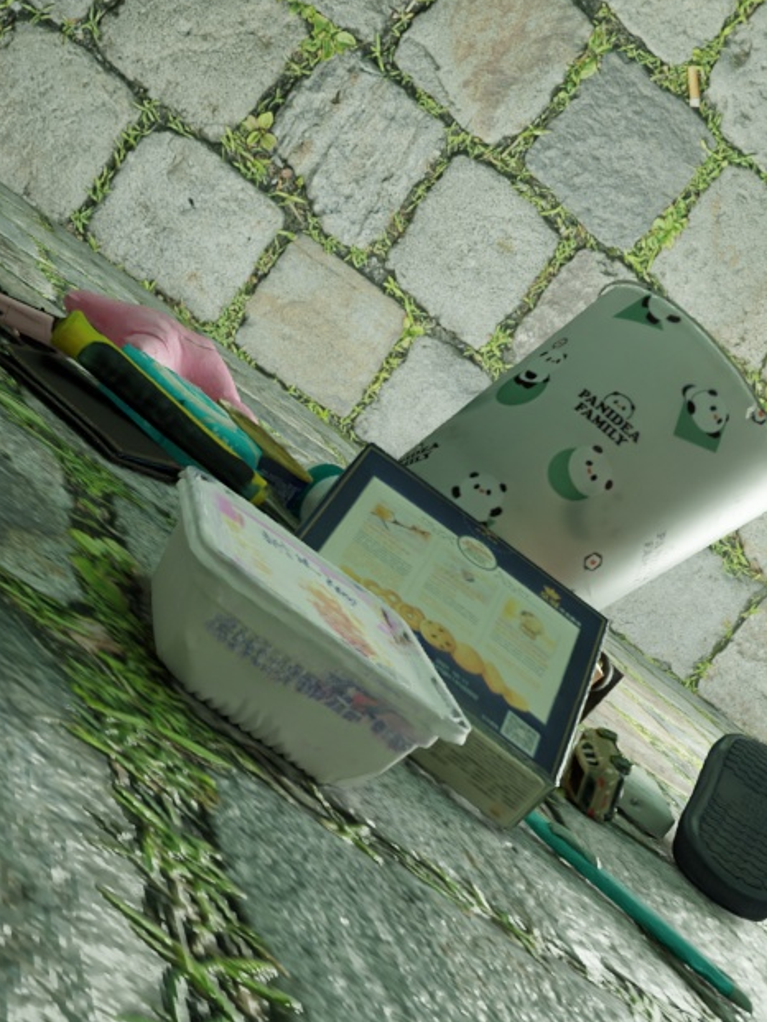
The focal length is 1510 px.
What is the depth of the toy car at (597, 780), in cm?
101.3
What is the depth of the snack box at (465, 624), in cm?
82.9
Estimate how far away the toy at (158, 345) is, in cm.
136.1
